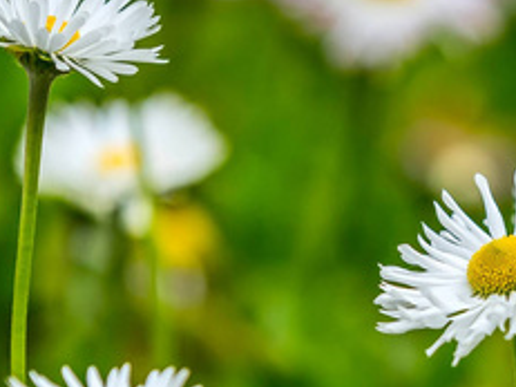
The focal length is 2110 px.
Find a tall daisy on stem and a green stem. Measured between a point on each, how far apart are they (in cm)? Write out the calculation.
Tall daisy on stem: pixel (45, 54), depth: about 21.3 cm
Green stem: pixel (27, 215), depth: about 21.7 cm
Gap across the image: about 1.6 cm
Depth gap = 21.7 - 21.3 = 0.4 cm
Straight-line distance = sqrt(gap across the image^2 + depth gap^2) = sqrt(1.6^2 + 0.4^2) = 1.6 cm
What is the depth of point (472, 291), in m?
0.21
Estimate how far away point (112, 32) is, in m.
0.21
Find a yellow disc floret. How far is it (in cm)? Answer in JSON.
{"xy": [503, 265], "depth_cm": 21.4}
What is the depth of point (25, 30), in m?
0.21
